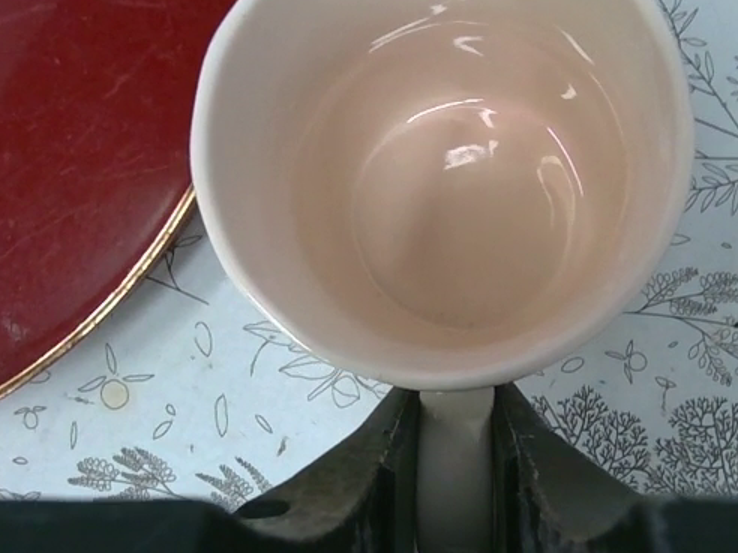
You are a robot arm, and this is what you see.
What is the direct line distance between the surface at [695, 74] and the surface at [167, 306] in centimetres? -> 18.0
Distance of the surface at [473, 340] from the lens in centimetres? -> 13.3
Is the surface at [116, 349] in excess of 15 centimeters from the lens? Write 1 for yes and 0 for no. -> 1
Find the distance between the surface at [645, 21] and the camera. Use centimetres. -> 10.9
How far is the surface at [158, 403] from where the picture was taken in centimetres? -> 21.3
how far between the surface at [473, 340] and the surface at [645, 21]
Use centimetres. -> 6.8
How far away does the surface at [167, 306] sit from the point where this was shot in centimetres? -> 21.4
